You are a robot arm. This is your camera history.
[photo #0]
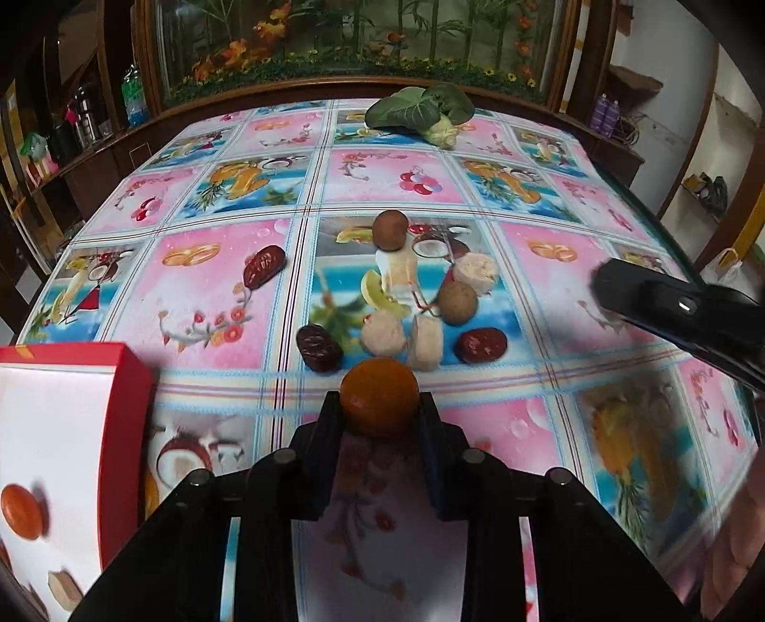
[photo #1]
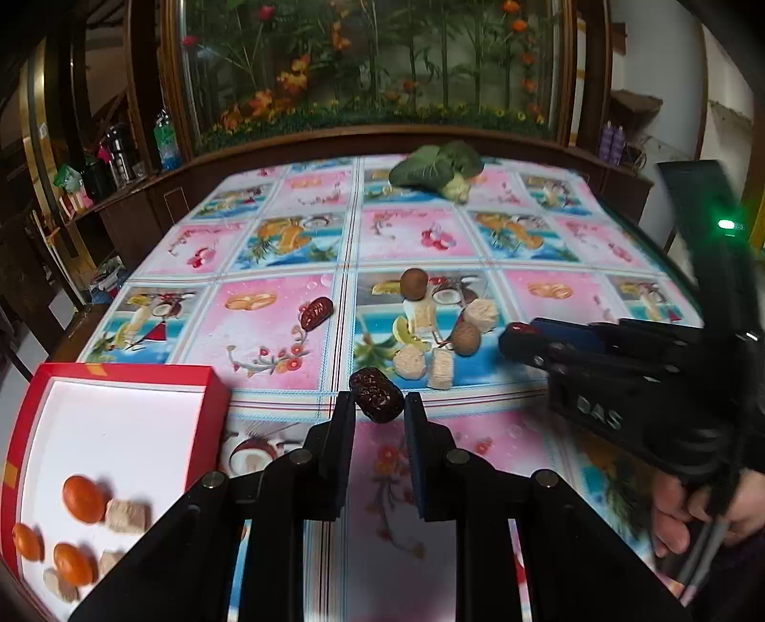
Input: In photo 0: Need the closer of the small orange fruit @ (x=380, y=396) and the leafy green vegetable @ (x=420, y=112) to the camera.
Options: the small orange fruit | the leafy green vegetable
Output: the small orange fruit
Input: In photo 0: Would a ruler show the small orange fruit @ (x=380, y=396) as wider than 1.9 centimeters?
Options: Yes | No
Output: Yes
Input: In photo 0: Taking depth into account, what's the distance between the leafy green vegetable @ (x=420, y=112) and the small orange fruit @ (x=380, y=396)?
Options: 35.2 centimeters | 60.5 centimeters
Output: 35.2 centimeters
